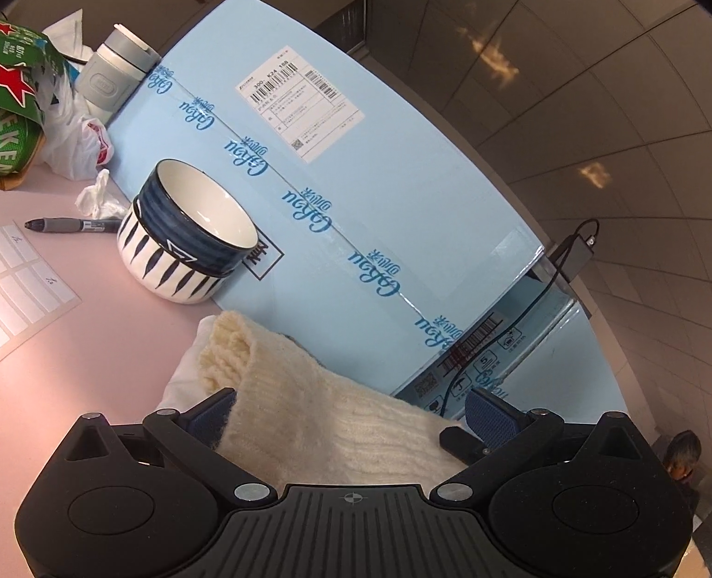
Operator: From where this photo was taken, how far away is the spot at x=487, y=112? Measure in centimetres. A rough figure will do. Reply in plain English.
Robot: The spot at x=487, y=112 lies at roughly 297 centimetres from the camera.
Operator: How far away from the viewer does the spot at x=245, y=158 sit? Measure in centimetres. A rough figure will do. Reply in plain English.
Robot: The spot at x=245, y=158 appears at a camera distance of 33 centimetres.
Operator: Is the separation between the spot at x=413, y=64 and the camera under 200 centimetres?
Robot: Nope.
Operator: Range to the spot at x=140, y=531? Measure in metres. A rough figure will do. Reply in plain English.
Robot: Along the camera's viewing axis, the spot at x=140, y=531 is 0.04 metres out.
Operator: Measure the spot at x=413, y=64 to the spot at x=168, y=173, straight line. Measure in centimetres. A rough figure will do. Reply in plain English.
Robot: The spot at x=413, y=64 and the spot at x=168, y=173 are 389 centimetres apart.
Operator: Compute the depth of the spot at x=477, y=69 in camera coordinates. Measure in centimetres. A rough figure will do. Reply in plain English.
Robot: Relative to the camera, the spot at x=477, y=69 sits at a depth of 247 centimetres.
